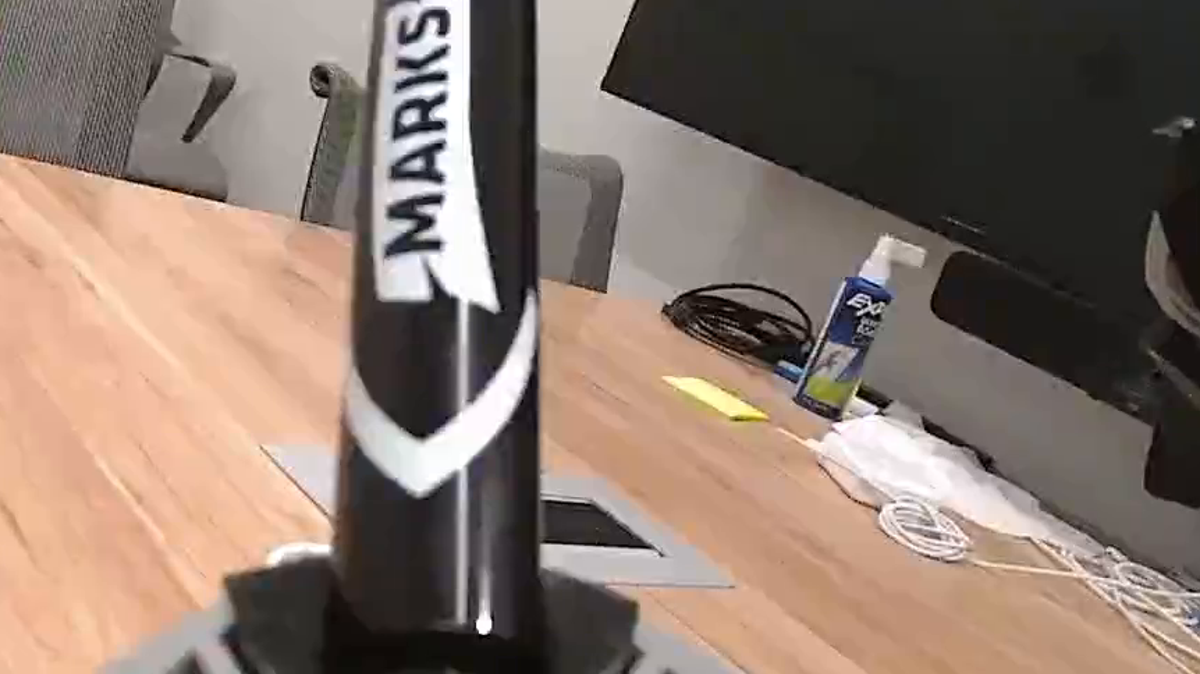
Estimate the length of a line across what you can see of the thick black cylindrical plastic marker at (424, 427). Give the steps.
True size ≈ 1.8 cm
Opposite edges: (345, 426), (538, 430)
Size in pixels = √((538 − 345)² + (430 − 426)²) = 193 px
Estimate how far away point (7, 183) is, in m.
0.954
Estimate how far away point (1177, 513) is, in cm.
123.4
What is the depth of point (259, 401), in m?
0.722
